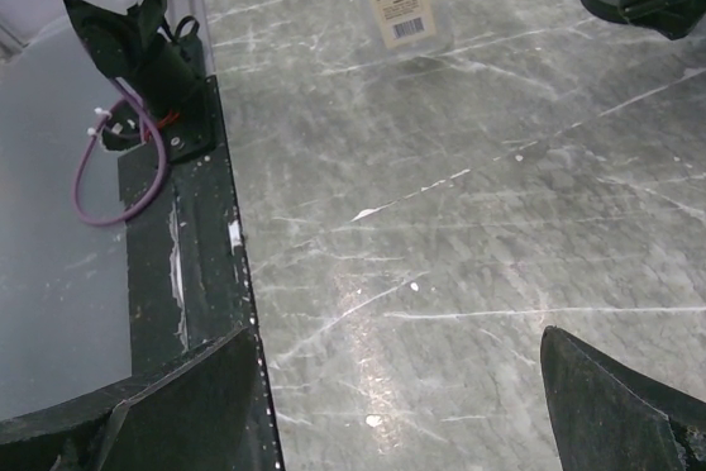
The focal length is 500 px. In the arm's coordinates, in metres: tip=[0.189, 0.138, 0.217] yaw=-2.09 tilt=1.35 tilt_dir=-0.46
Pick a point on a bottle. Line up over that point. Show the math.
Bottle: pixel (406, 10)
Going straight down, the gripper lands at: (482, 445)
Gap right in the image ≈ -0.042 m
Gap up in the image ≈ 0.373 m
Image right, in the arm's axes = (cos(yaw), sin(yaw)) = (cos(-2.09), sin(-2.09)) = (-0.496, -0.868)
Image up, in the arm's axes = (-sin(yaw), cos(yaw)) = (0.868, -0.496)
Move = gap right · image right + gap up · image up = -0.042 · (-0.496, -0.868) + 0.373 · (0.868, -0.496) = (0.345, -0.149) m
Goal = tip + move = (0.189, 0.138) + (0.345, -0.149) = (0.534, -0.011) m
Length of the move = √(0.345² + (-0.149)²) = 0.376 m
Already lined up (within 0.02 m)? 0.376 ≥ 0.02, so no
